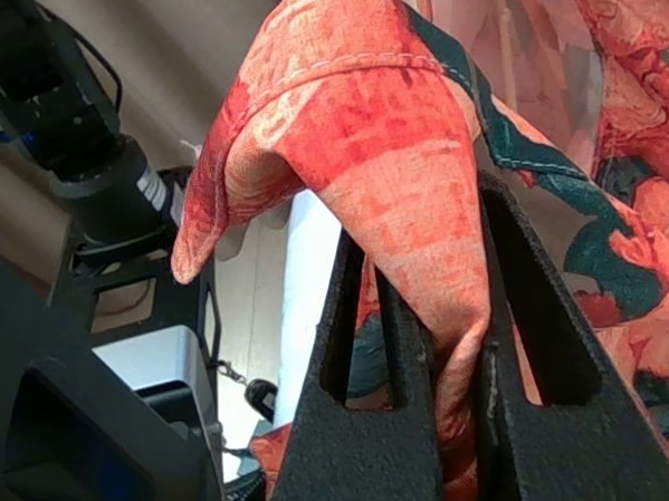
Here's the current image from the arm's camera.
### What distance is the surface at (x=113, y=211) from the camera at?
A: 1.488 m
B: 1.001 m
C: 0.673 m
C: 0.673 m

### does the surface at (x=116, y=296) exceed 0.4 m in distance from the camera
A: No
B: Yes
B: Yes

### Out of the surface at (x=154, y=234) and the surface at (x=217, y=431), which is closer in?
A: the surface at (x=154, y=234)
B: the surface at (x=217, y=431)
B: the surface at (x=217, y=431)

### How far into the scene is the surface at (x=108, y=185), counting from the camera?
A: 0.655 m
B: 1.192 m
A: 0.655 m

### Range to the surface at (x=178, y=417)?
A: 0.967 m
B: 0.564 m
B: 0.564 m

